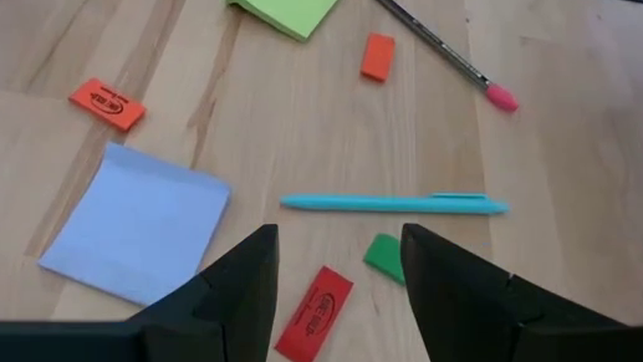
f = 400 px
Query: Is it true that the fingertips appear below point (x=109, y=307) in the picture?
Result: No.
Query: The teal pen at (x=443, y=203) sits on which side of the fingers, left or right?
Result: right
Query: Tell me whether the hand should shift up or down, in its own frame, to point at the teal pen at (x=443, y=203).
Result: down
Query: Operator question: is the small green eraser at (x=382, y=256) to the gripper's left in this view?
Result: No.
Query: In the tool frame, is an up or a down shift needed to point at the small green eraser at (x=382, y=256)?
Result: down
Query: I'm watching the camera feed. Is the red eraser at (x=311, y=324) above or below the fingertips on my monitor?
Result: Below.
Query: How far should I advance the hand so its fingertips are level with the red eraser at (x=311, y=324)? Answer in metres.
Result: 0.072
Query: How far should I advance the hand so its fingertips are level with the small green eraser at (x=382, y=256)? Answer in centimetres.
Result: 10.3
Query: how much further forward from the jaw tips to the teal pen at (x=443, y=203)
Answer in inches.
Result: 5.2
